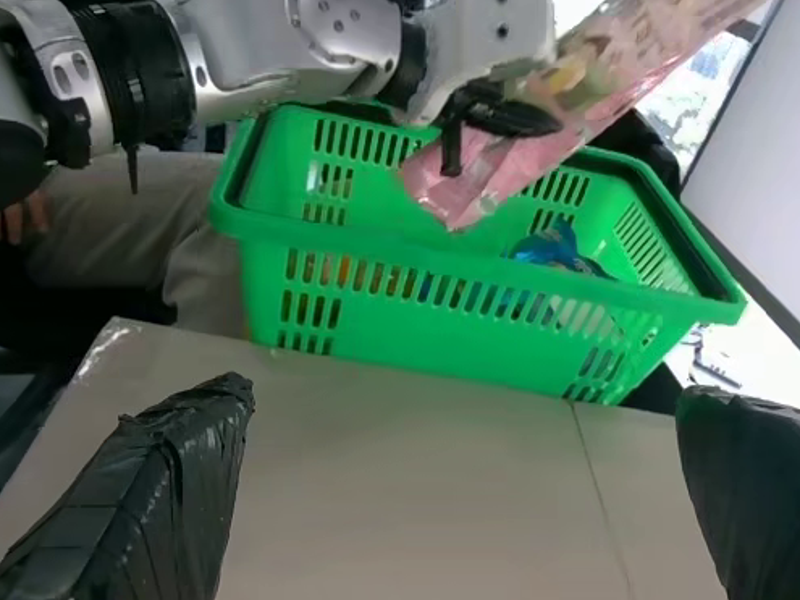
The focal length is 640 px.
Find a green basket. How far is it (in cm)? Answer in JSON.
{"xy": [356, 275], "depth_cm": 43.5}
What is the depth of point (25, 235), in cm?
83.2
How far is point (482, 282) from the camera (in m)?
0.432
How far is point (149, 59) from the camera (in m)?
0.260
